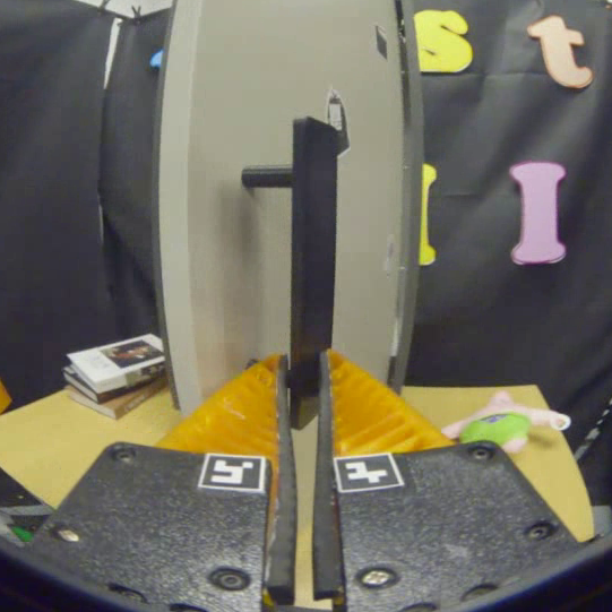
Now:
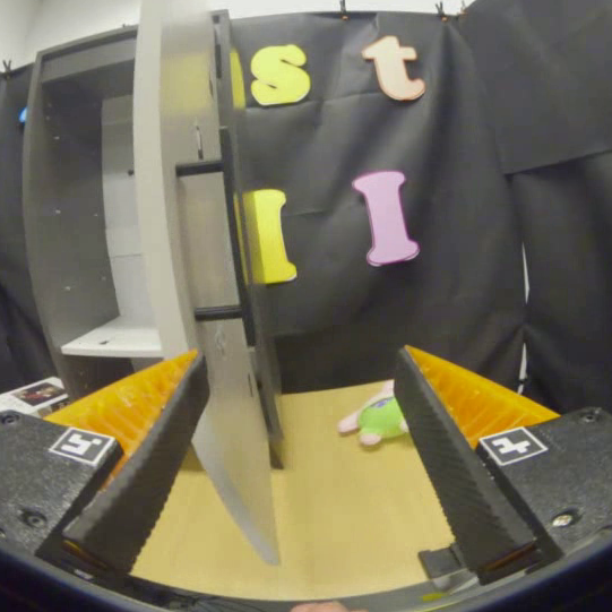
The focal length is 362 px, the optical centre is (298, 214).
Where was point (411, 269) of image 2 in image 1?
[552, 272]
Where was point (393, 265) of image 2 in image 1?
[535, 265]
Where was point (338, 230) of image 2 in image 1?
[487, 218]
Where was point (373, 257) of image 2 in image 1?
[518, 254]
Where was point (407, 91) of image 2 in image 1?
[574, 78]
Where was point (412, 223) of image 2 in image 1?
[564, 224]
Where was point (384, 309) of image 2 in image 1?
[514, 309]
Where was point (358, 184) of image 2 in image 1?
[515, 172]
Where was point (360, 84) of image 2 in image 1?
[525, 63]
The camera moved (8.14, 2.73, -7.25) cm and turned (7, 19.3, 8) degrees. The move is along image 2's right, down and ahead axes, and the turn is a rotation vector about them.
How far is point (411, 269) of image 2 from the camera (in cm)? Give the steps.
In image 1: (552, 272)
Lens distortion: too large to triangulate
Depth by eye ~ 105.5 cm
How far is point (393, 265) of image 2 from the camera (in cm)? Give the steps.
In image 1: (535, 265)
Lens distortion: too large to triangulate
Depth by eye ~ 105.8 cm
